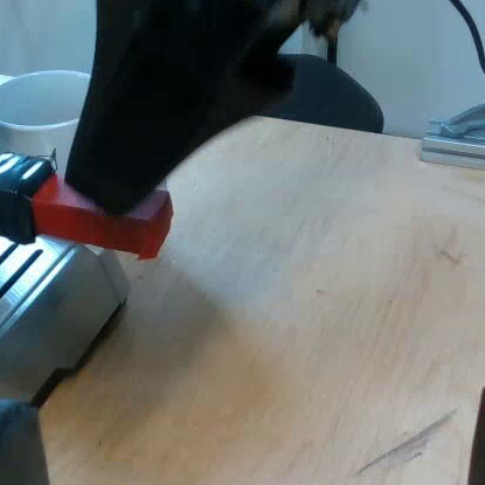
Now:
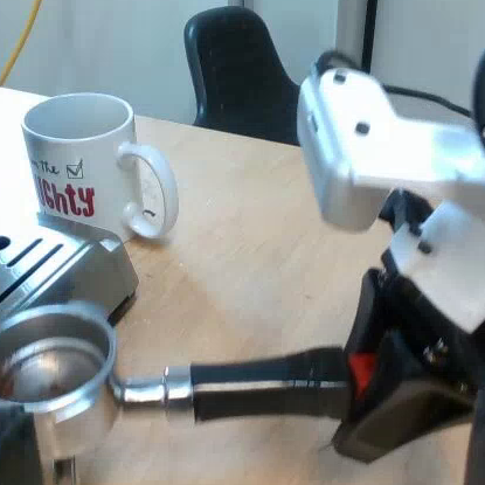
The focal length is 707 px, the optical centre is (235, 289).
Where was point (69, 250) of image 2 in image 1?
[51, 256]
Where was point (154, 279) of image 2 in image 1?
[145, 281]
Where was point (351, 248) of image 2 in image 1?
[359, 232]
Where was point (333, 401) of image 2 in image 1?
moved
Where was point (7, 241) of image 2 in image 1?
out of view
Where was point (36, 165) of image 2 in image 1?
hidden
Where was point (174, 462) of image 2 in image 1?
out of view
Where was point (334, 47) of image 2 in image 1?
hidden
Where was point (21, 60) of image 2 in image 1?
out of view
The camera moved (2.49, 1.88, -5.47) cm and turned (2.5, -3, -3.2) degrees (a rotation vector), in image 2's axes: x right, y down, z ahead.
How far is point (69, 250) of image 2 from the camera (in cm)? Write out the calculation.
Same point in image 1: (51, 256)
Lens distortion: small
With the camera's turn undone = (51, 256) rotated by (-2.5, 3, 3.2) degrees = (91, 278)
Disparity in y = 278 - 250 = 28 px
Pixels from centre = 278 - 289 = -11 px
Depth = (focal length * move down - pixels from centre * move ahead) / disparity = (707 * 1.88 - (-11) * (-5.47)) / 28 = (1329.16 - 60.17) / 28 = 1268.99 / 28 = 45.3 cm
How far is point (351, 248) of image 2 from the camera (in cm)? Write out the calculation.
Same point in image 1: (359, 232)
Lens distortion: small
With the camera's turn undone = (359, 232) rotated by (-2.5, 3, 3.2) degrees = (399, 271)
Disparity in x = 399 - 351 = 48 px
Pixels from centre = 399 - 235 = 164 px
Depth = (focal length * move right - pixels from centre * move ahead) / disparity = (707 * 2.49 - 164 * (-5.47)) / 48 = (1760.43 - (-897.08)) / 48 = 2657.51 / 48 = 55.4 cm
